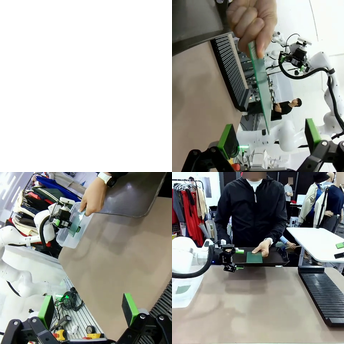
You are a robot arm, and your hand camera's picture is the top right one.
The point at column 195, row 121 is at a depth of 31.1 centimeters.
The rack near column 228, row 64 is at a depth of 57.3 centimeters.
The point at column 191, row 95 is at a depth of 32.2 centimeters.
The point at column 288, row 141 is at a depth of 69.7 centimeters.
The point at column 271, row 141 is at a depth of 76.9 centimeters.
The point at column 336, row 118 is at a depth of 64.2 centimeters.
